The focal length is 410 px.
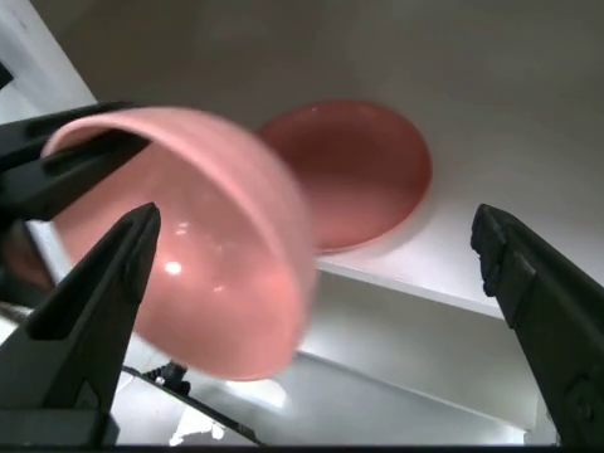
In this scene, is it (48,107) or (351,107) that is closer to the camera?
(48,107)

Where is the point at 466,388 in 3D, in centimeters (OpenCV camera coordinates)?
(20.2, 20.0, 50.8)

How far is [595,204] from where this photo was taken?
0.297 meters

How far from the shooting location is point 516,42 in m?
0.394

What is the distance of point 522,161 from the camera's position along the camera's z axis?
326mm

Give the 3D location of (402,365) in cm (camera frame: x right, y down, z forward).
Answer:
(13.0, 18.2, 53.6)

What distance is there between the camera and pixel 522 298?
9.8 centimetres

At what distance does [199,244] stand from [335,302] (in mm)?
395

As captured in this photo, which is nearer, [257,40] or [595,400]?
[595,400]

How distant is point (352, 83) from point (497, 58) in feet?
0.447

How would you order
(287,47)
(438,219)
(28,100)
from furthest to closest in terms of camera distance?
(287,47) > (438,219) > (28,100)

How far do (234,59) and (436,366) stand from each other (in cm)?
44.9

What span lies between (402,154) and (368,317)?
29.5 cm

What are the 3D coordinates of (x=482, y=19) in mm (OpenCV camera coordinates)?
(183, -211, 419)

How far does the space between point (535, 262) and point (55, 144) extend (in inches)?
6.91

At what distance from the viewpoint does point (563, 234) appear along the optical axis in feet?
0.957

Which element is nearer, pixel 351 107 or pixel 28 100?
pixel 28 100

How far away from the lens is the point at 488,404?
49.5 cm

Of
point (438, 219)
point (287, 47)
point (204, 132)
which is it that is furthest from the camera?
point (287, 47)

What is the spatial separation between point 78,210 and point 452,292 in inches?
9.42

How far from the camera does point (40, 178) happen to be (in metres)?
0.165

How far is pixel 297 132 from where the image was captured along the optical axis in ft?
1.255

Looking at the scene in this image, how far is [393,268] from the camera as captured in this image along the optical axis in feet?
0.994
